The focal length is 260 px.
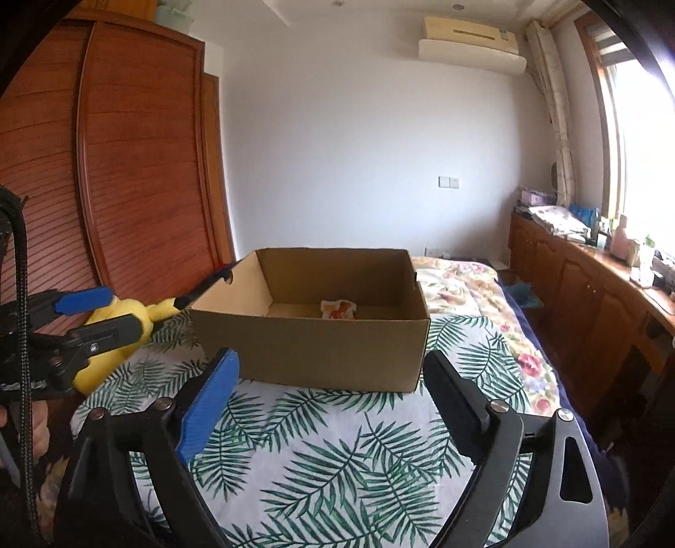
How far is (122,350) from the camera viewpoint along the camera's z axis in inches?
22.32

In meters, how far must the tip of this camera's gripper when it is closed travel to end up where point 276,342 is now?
0.191

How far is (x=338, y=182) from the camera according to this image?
6.604 ft

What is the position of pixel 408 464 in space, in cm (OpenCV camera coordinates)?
(8.3, 20.1, 22.0)

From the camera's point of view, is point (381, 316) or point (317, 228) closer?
point (381, 316)

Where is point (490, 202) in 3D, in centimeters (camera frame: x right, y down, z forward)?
(130.4, -63.3, 177.8)

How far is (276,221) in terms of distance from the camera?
2281 millimetres

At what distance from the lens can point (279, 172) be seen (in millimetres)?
2068

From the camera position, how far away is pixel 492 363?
34.0cm

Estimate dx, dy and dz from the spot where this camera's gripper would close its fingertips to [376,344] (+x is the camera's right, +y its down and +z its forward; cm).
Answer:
(5.0, 3.7, 15.6)

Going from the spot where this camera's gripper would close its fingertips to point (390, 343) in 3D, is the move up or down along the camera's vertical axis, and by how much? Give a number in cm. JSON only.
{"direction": "down", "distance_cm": 3.6}

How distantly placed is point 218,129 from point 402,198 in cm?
174.6

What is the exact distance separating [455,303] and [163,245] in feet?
4.222

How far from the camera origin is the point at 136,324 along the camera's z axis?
122mm

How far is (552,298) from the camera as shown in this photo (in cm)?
117.2

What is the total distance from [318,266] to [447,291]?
80.5cm

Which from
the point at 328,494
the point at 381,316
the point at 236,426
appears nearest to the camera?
the point at 328,494

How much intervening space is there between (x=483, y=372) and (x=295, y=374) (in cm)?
27.8

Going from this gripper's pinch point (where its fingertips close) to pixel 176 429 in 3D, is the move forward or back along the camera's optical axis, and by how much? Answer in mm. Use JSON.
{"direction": "back", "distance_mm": 68}

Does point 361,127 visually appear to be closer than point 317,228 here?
Yes

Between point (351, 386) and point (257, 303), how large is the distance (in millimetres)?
259

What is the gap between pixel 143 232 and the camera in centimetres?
84.5

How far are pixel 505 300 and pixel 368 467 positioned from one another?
1.050 metres

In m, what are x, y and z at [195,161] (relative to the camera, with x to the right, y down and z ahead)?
(-0.695, -0.606, 1.098)

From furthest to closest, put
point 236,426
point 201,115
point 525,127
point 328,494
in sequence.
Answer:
point 525,127 > point 201,115 > point 236,426 > point 328,494

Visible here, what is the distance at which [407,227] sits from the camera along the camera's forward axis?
2.052 meters

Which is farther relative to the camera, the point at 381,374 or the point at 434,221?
the point at 434,221
